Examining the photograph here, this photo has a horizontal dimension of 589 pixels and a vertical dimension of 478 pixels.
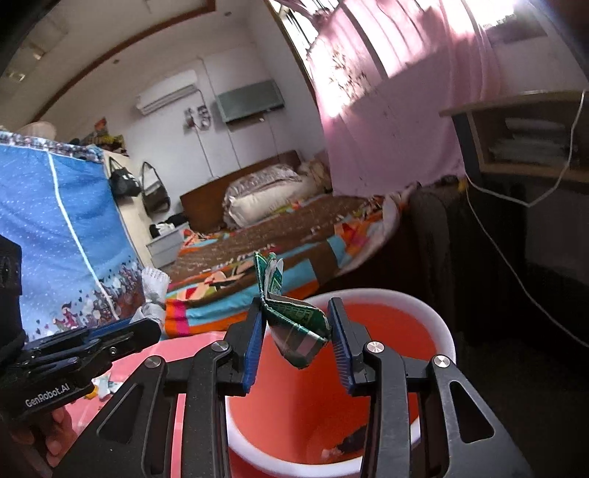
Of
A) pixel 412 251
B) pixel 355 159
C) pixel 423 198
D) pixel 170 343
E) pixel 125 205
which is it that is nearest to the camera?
pixel 170 343

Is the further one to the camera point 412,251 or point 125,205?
point 125,205

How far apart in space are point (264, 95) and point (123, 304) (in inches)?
98.21

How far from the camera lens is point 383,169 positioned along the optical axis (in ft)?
3.866

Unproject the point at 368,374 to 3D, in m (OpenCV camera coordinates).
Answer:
(0.025, 0.042, 0.062)

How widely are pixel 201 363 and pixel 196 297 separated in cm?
63.4

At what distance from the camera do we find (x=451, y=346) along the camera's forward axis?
0.161 m

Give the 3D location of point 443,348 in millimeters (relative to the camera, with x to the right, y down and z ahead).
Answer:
(149, 100, 168)

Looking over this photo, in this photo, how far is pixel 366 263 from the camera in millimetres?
619

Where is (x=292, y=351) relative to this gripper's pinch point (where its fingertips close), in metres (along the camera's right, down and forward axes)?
(-0.001, 0.012, -0.034)

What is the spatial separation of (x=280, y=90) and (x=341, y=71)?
4.481ft

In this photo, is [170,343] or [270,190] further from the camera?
[270,190]

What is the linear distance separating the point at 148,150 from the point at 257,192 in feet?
5.082

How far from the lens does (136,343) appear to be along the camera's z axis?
0.104m

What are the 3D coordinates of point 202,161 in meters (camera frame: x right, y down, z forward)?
(-1.015, -0.963, 2.320)

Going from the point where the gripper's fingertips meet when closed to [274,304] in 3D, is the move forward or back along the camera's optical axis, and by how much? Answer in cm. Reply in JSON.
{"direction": "back", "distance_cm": 2.4}

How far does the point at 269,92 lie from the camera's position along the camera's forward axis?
2.192m

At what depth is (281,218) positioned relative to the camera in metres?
1.631

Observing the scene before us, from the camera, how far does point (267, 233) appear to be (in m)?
1.341

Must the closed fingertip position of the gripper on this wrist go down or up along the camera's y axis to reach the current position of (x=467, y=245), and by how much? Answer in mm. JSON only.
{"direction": "up", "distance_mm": 37}

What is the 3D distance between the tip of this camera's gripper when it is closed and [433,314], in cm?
18.4

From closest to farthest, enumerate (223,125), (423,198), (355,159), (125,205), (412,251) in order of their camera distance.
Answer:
(423,198), (412,251), (355,159), (125,205), (223,125)

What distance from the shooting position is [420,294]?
68.2 centimetres

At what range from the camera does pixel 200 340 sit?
1.069ft

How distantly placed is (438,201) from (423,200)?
2.23 inches

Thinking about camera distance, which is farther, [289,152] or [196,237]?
[289,152]

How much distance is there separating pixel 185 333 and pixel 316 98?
183.2 centimetres
